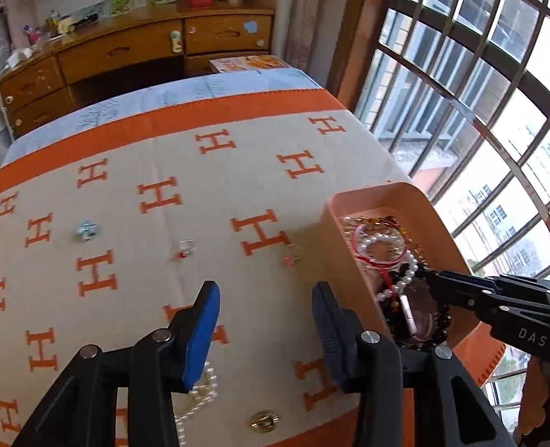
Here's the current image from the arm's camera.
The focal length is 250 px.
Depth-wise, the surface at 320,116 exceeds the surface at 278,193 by 3.9 inches.
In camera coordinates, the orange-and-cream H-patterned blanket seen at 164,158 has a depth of 11.5 inches.
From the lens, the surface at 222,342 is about 7.4 inches away.
